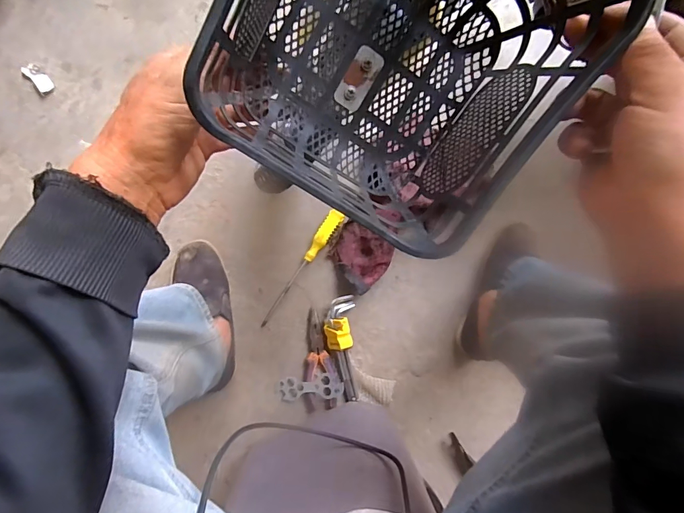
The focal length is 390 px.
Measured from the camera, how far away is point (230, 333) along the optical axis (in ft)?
2.183

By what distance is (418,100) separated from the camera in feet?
1.084

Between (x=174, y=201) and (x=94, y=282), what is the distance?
0.069 meters

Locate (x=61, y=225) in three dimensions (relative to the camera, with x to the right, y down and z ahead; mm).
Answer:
(-149, -17, 209)

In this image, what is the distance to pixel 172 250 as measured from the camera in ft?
2.292

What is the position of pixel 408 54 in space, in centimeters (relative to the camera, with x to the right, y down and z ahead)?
(5.3, -16.3, 31.5)

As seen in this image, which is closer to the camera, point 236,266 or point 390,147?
point 390,147

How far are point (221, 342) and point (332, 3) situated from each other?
0.488 metres

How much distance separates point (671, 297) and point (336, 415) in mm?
573

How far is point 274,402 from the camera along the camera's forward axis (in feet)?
2.369

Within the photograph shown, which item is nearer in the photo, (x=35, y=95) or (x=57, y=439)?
(x=57, y=439)

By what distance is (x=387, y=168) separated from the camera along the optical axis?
1.131ft

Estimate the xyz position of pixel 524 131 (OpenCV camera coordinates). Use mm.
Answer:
(111, -77, 239)

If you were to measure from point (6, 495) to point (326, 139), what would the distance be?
0.948ft

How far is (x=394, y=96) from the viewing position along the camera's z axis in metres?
0.327

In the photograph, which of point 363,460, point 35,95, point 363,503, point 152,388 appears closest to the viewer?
point 152,388

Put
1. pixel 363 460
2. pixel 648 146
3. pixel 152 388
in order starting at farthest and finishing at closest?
pixel 363 460
pixel 152 388
pixel 648 146

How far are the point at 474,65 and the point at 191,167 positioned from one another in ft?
0.773

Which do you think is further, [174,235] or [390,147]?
[174,235]

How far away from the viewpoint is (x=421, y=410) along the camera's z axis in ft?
2.492

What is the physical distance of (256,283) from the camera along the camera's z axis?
724 mm

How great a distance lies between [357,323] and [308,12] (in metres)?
0.529

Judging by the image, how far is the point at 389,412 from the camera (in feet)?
2.420
